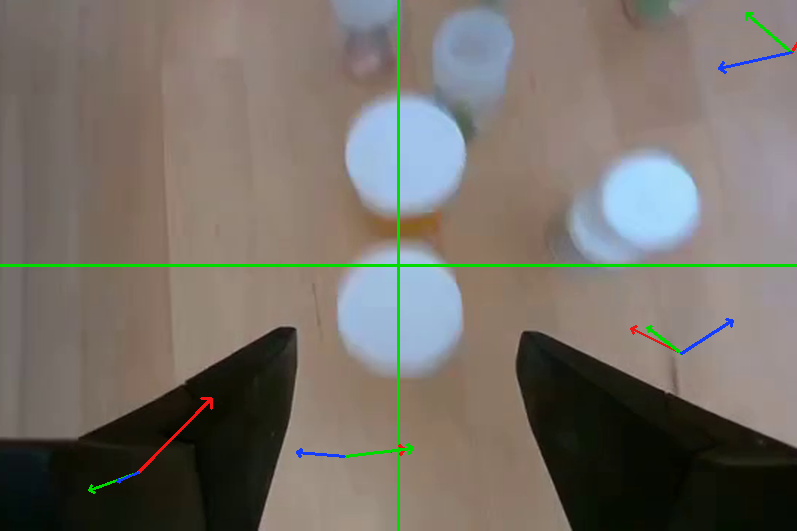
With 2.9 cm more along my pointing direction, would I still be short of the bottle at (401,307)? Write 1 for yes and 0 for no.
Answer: 1
